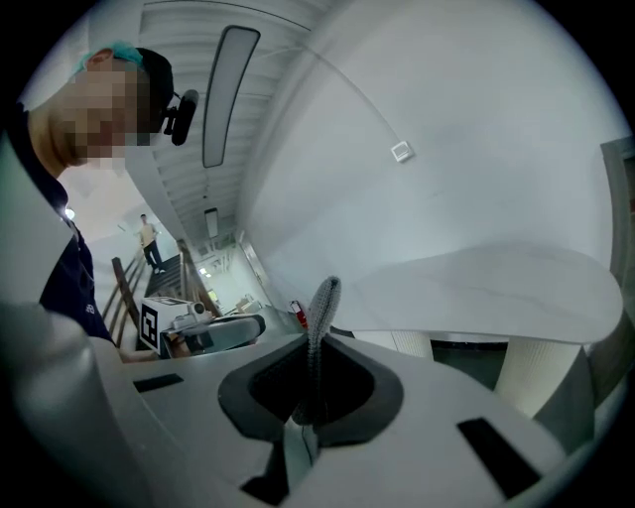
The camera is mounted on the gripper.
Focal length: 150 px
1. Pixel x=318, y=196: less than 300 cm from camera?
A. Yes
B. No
A
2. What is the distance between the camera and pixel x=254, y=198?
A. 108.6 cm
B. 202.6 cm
B
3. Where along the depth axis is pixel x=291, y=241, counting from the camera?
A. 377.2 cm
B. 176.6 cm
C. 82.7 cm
B
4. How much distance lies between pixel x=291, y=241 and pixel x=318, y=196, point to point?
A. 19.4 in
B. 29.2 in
B
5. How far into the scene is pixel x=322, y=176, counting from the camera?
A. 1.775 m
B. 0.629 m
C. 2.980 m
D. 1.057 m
D
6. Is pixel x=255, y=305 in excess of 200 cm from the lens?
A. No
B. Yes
B
